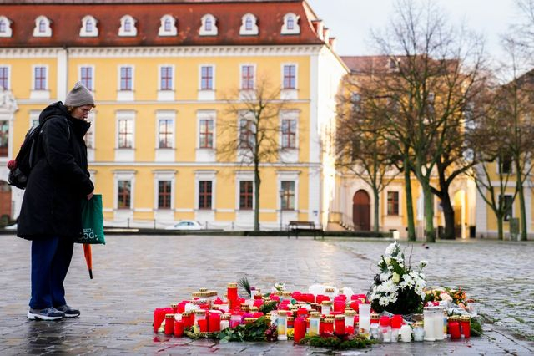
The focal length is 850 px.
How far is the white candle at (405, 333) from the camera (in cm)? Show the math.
Opposite edges: (405, 323), (405, 342)
Actual span ≈ 15.6 cm
Span in pixels = 342 − 323 = 19 px
Depth = focal length × actual span / span in pixels = 850 × 15.6 / 19 = 697.9 cm
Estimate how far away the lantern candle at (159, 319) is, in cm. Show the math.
Opposite edges: (158, 307), (156, 332)
Actual span ≈ 21.7 cm
Span in pixels = √((158 − 156)² + (332 − 307)²) = 25 px
Depth = focal length × actual span / span in pixels = 850 × 21.7 / 25 = 737.8 cm
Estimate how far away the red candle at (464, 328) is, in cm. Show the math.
Opposite edges: (464, 315), (466, 338)
Actual span ≈ 20.0 cm
Span in pixels = √((466 − 464)² + (338 − 315)²) = 23 px
Depth = focal length × actual span / span in pixels = 850 × 20.0 / 23 = 739.1 cm
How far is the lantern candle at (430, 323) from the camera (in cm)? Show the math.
Opposite edges: (429, 306), (429, 341)
Actual span ≈ 28.8 cm
Span in pixels = 341 − 306 = 35 px
Depth = focal length × actual span / span in pixels = 850 × 28.8 / 35 = 699.4 cm
